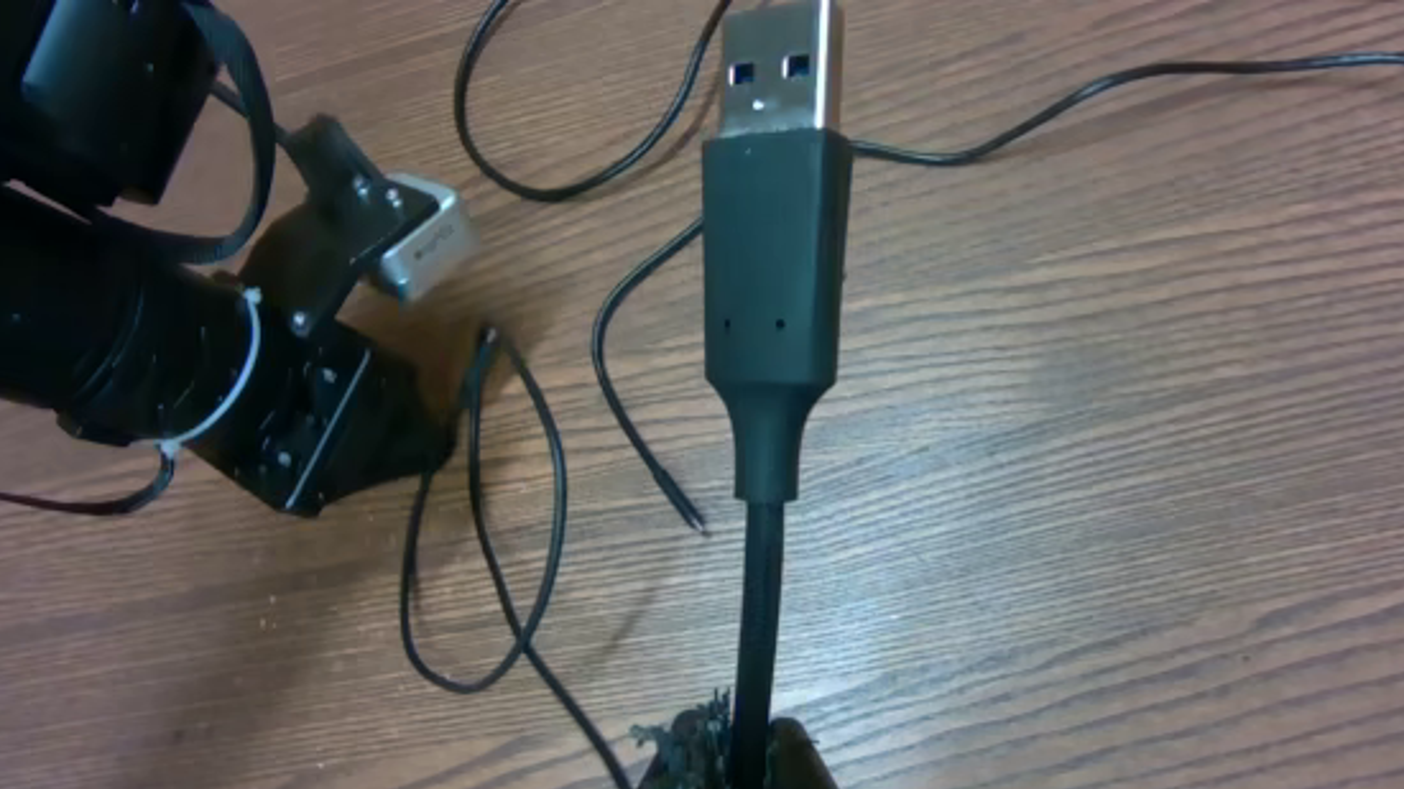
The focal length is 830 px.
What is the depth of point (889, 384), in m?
0.364
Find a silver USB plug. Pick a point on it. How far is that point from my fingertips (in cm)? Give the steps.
Where the fingertips would meet: at (756, 760), depth ≈ 9.5 cm
Silver USB plug: at (779, 39), depth ≈ 8.9 cm
Forward = object depth - fingertip depth = 8.9 - 9.5 = -0.6 cm
Right of the fingertips ≈ 0.2 cm
Down from the fingertips ≈ -8.0 cm
Straight-line distance = √(forward² + right² + down²) = √((-0.6)² + 0.2² + (-8.0)²) = 8.0 cm
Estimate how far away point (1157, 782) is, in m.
0.308
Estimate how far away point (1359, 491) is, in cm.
32.3
